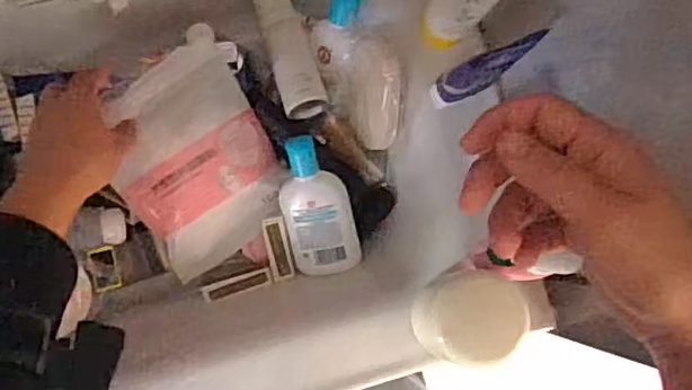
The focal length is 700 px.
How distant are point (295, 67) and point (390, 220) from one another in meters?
0.165

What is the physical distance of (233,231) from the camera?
2.051 ft

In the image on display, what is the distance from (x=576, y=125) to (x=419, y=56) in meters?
0.305

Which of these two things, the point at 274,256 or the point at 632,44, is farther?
the point at 274,256

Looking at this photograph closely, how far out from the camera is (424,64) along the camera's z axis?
0.602 meters

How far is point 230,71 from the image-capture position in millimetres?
625

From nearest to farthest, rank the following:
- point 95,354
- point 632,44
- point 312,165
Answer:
point 95,354, point 632,44, point 312,165

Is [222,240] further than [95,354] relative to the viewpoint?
Yes

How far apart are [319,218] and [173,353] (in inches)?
7.13

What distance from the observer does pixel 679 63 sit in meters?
0.427

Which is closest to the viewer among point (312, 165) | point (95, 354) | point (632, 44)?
point (95, 354)

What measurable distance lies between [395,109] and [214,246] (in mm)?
202

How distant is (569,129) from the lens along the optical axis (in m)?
0.314

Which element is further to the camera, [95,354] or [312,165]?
[312,165]

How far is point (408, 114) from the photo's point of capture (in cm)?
61.7

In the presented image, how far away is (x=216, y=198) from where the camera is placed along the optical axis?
61.6 cm

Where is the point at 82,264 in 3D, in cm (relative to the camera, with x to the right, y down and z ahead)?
(-22.9, 6.0, 60.5)

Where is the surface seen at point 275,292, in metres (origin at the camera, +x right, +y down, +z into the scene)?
(-0.065, 0.090, 0.642)

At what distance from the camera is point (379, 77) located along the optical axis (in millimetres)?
588

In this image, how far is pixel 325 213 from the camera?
61.2 cm

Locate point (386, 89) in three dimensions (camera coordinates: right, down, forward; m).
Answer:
(0.034, -0.089, 0.585)

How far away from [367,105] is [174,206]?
7.56 inches

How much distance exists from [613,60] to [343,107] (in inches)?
9.96
